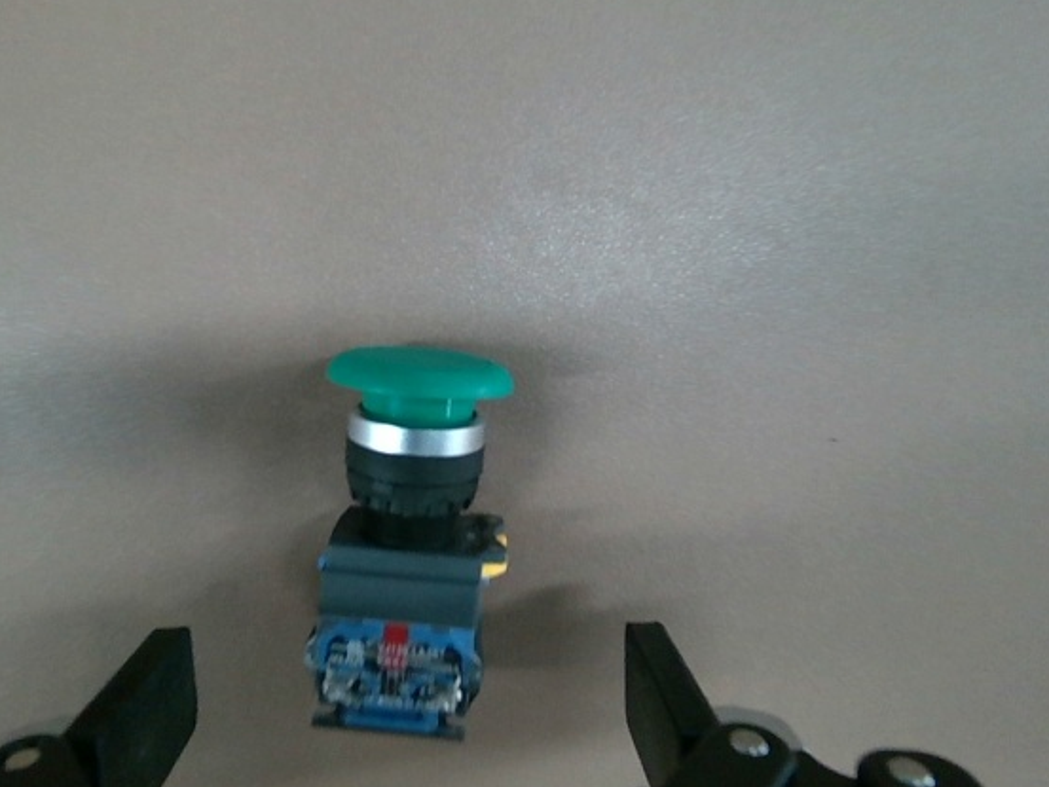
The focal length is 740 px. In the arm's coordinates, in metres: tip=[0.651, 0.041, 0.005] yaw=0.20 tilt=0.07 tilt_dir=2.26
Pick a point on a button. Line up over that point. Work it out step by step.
Button: at (412, 520)
Going straight down, the gripper lands at: (409, 638)
Gap right in the image: about 0.002 m
Gap up in the image: about 0.029 m
Image right, in the arm's axes = (cos(yaw), sin(yaw)) = (cos(0.20), sin(0.20)) = (0.980, 0.199)
Image up, in the arm's axes = (-sin(yaw), cos(yaw)) = (-0.199, 0.980)
Move = gap right * image right + gap up * image up = 0.002 * (0.980, 0.199) + 0.029 * (-0.199, 0.980) = (-0.004, 0.029) m
Goal = tip + move = (0.651, 0.041) + (-0.004, 0.029) = (0.647, 0.070) m
Distance to move = sqrt((-0.004)^2 + 0.029^2) = 0.029 m
Lined up before moving (within 0.02 m)? 0.029 >= 0.02, so no
